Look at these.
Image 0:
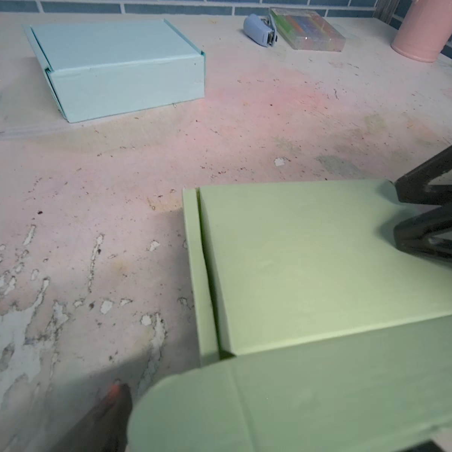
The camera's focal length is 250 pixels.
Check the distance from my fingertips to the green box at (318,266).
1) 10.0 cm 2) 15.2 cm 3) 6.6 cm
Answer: 3) 6.6 cm
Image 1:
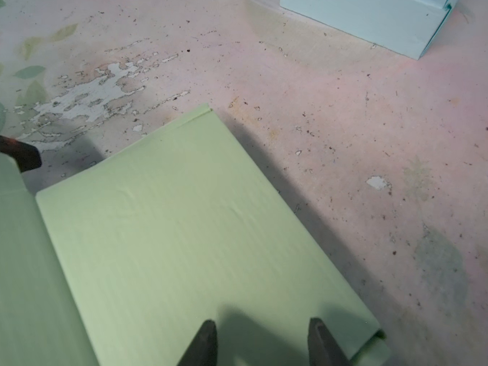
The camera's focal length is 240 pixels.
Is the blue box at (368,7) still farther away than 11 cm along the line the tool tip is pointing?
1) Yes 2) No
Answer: 1) Yes
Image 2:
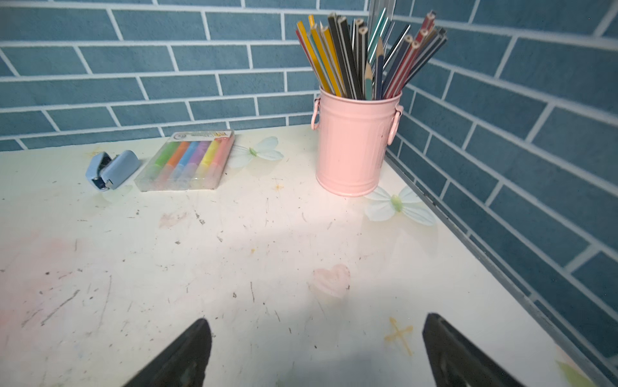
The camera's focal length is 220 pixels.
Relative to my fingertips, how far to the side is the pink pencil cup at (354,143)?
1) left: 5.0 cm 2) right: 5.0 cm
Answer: 2) right: 5.0 cm
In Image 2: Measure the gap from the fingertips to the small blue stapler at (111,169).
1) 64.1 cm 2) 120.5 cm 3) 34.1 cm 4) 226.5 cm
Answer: 3) 34.1 cm
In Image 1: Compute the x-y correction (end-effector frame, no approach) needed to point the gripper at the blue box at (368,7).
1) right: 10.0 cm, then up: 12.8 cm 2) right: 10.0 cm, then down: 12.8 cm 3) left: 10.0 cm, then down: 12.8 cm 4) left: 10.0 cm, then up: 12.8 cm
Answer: 1) right: 10.0 cm, then up: 12.8 cm
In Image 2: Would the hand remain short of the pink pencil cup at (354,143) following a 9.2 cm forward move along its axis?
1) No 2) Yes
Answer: 2) Yes
